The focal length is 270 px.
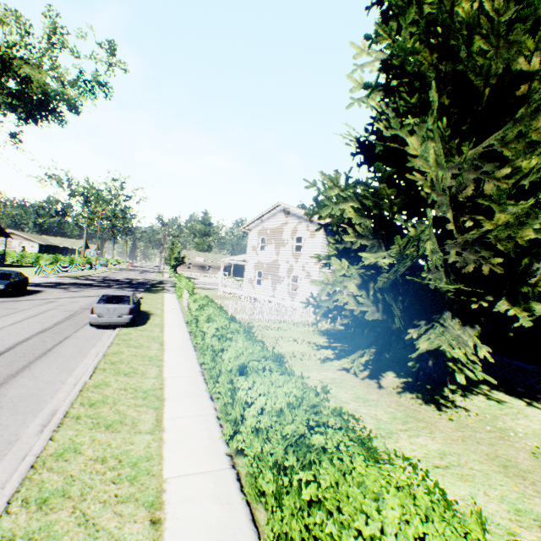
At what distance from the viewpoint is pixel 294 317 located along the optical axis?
19672 millimetres

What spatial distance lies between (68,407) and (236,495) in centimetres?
432

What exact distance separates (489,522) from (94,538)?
18.5 feet

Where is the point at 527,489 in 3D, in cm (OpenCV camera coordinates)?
(476, 407, 502)

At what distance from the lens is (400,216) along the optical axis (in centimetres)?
768

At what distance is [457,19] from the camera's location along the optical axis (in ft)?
30.5

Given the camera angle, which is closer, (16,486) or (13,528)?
(13,528)

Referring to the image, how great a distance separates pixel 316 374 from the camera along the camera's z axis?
9.83m

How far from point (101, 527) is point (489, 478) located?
262 inches

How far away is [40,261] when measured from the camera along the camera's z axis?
172ft

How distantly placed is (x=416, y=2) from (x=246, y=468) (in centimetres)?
1430

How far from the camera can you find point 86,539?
3248mm

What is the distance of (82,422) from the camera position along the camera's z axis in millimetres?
5477

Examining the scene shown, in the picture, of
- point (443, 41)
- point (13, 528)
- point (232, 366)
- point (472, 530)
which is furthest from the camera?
point (443, 41)

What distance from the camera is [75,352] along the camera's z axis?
955 cm

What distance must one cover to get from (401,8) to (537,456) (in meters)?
14.1

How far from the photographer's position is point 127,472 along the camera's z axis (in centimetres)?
431

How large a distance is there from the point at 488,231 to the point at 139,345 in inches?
473

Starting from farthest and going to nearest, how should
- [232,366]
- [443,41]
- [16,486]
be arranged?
[443,41] → [232,366] → [16,486]

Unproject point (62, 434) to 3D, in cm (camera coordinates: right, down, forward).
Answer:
(-387, 307, 504)

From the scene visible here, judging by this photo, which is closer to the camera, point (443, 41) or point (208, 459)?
point (208, 459)

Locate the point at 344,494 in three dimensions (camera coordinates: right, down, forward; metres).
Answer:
(0.66, 2.00, 2.42)
